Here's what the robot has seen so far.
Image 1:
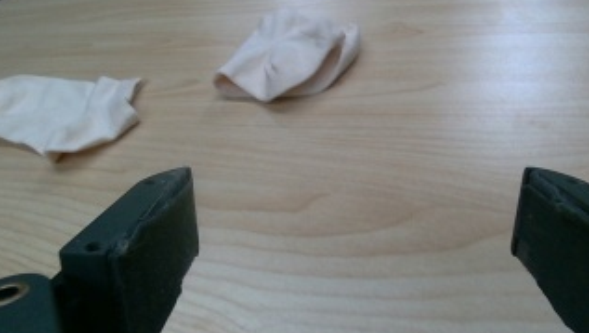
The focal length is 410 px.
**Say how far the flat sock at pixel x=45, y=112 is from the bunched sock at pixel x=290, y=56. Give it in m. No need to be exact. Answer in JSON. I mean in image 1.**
{"answer_m": 0.21}

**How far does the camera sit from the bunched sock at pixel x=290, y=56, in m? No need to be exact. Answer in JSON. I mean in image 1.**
{"answer_m": 0.27}

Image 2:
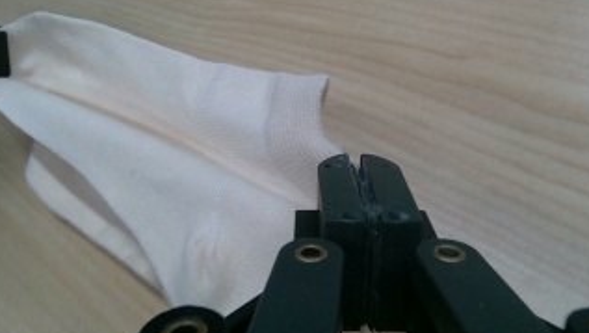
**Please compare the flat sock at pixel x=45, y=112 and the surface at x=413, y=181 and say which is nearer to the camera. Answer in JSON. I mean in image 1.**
{"answer": "surface at x=413, y=181"}

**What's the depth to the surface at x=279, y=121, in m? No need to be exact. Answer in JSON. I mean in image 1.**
{"answer_m": 0.26}

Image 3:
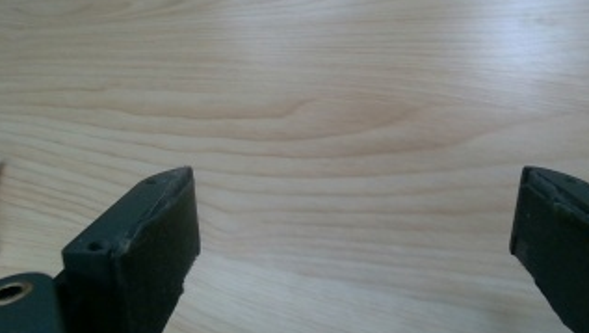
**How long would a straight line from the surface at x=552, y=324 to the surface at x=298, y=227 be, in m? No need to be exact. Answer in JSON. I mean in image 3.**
{"answer_m": 0.09}

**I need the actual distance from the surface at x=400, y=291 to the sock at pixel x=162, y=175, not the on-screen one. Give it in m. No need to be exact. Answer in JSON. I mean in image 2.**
{"answer_m": 0.12}

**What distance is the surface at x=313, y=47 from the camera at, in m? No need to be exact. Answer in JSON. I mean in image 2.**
{"answer_m": 0.22}

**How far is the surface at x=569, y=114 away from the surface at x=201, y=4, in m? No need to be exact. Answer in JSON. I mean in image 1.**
{"answer_m": 0.36}

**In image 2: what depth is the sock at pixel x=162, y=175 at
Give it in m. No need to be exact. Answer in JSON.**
{"answer_m": 0.17}

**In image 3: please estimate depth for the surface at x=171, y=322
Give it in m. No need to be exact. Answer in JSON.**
{"answer_m": 0.14}

